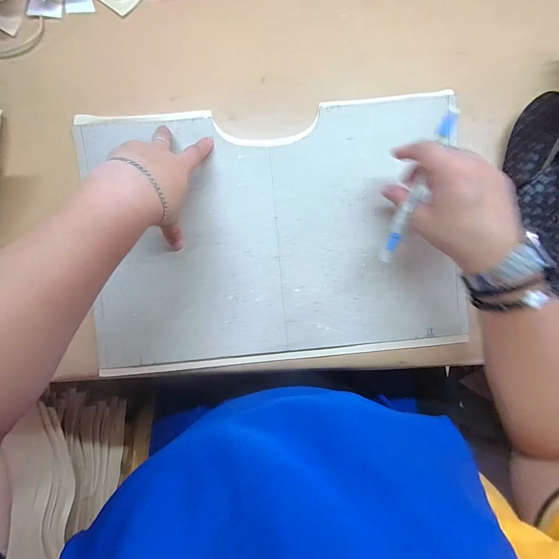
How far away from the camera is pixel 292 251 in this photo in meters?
0.352

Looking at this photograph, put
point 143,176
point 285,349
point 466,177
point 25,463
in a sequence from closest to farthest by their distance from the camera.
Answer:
point 143,176
point 466,177
point 285,349
point 25,463

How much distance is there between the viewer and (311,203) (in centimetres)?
35.5

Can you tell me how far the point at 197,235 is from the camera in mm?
354

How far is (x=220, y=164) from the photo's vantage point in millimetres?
358

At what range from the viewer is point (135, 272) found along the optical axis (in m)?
0.350

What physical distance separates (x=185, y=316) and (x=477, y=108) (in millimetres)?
428

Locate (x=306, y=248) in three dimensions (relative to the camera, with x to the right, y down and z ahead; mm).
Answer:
(31, -36, 352)

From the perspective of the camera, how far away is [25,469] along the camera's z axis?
0.464 metres

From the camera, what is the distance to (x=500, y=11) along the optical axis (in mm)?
364

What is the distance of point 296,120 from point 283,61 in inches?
3.05

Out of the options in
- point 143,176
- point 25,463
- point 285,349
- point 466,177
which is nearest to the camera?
point 143,176

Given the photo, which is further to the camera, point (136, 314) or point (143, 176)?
point (136, 314)

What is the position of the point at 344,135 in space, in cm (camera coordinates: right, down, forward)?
(7.7, -17.1, 35.8)

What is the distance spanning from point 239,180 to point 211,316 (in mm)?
163

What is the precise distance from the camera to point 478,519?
162mm

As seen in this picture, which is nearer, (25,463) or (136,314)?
(136,314)

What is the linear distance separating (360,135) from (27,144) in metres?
0.395

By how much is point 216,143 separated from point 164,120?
66mm

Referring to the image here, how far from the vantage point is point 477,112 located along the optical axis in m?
0.366

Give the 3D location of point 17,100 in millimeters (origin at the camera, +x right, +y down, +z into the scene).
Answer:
(-314, -214, 361)

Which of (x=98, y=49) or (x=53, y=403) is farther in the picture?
(x=53, y=403)

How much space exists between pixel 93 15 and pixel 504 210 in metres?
0.503
